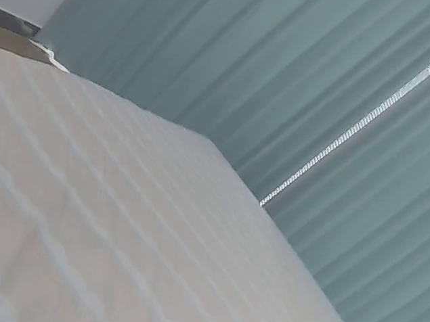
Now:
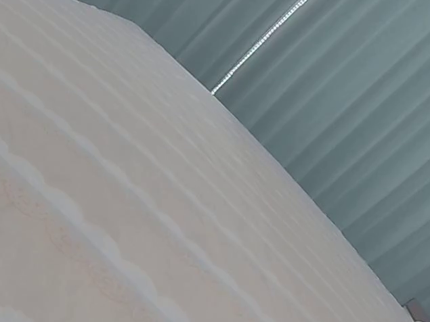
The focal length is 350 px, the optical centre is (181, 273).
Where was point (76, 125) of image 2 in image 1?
[193, 255]
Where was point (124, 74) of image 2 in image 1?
[209, 207]
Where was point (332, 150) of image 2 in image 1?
[356, 265]
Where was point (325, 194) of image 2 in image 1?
[345, 301]
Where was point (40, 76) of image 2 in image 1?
[174, 219]
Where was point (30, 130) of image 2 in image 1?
[177, 260]
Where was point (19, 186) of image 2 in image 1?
[180, 292]
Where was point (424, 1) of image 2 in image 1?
out of view
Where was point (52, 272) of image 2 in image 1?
out of view
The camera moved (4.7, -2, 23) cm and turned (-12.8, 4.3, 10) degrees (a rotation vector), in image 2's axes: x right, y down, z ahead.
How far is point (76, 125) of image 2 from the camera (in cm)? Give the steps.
In image 1: (193, 255)
Lens distortion: too large to triangulate
Depth by eye: about 25.1 cm
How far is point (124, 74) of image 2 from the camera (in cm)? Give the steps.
In image 1: (209, 207)
Lens distortion: too large to triangulate
Depth by eye: about 44.8 cm
